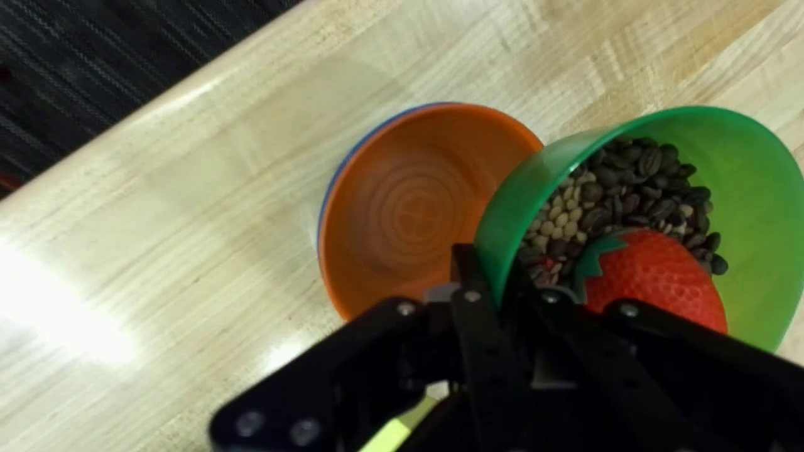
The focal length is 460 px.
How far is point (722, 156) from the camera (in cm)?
16.7
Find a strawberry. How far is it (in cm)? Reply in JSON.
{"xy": [637, 265], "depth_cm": 16.1}
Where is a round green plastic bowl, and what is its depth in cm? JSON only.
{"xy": [741, 157], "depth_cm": 16.3}
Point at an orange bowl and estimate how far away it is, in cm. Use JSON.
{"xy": [419, 174], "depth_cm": 24.7}
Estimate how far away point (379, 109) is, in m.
0.236
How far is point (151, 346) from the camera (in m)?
0.231
